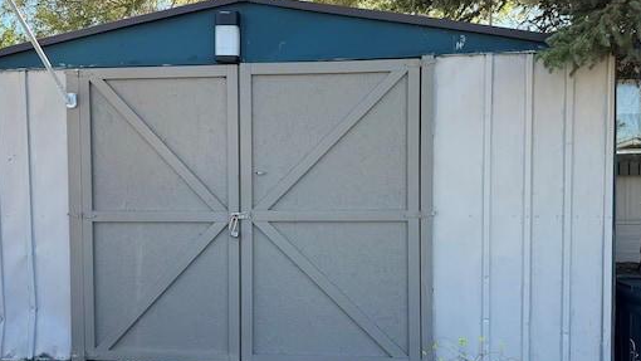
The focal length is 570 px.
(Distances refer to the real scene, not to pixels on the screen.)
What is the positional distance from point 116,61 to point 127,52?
0.11 meters

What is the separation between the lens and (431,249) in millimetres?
4181

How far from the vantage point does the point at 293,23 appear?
4193 millimetres

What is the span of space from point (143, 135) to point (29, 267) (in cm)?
141

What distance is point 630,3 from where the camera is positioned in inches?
143

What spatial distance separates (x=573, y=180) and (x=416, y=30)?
5.02 ft

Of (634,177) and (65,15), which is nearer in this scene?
(634,177)

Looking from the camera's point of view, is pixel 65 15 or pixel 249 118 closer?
pixel 249 118

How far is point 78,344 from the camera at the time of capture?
4.36 metres

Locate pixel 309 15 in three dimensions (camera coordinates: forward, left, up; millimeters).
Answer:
(4194, 80, 1210)

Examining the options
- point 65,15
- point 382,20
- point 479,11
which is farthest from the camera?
point 65,15

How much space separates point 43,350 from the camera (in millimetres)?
4425

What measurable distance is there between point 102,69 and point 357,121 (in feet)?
6.50

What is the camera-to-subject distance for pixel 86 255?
4.33m

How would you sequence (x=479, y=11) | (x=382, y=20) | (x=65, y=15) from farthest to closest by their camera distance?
(x=65, y=15), (x=479, y=11), (x=382, y=20)

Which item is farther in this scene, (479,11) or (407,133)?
(479,11)

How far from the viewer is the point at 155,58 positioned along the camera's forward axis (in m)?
4.28

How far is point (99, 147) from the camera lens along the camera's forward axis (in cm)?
434

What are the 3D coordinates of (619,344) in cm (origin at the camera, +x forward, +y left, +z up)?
(440, -224, -123)

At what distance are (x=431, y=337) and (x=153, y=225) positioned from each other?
224 cm

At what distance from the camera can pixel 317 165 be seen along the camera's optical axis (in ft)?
13.8

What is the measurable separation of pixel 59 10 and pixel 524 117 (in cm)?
959

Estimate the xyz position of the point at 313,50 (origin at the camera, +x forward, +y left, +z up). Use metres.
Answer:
(4.20, 0.05, 0.95)
